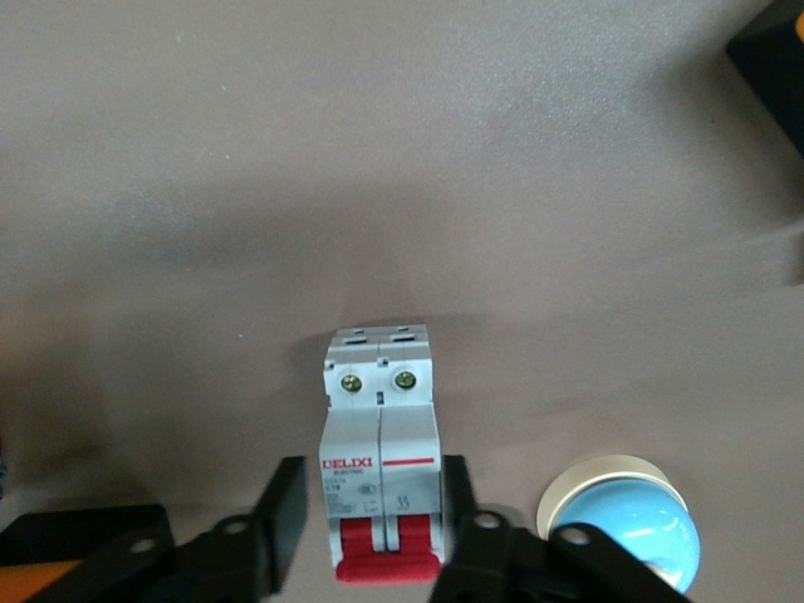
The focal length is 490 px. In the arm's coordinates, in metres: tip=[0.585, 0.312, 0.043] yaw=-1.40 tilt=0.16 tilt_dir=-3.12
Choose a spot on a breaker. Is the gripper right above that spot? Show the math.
Breaker: pixel (381, 446)
Going straight down, the gripper lands at: (373, 480)
Offset right in the image ≈ 0.004 m
Offset up in the image ≈ 0.023 m
Image right, in the arm's axes = (cos(yaw), sin(yaw)) = (cos(-1.40), sin(-1.40)) = (0.170, -0.985)
Image up, in the arm's axes = (-sin(yaw), cos(yaw)) = (0.985, 0.170)
Move = offset right × image right + offset up × image up = 0.004 × (0.170, -0.985) + 0.023 × (0.985, 0.170) = (0.023, 0.000) m
Target = tip + move = (0.585, 0.312) + (0.023, 0.000) = (0.608, 0.312) m
Length of the move = √(0.023² + 0.000²) = 0.023 m
Lined up (within 0.02 m)? 0.023 ≥ 0.02, so no
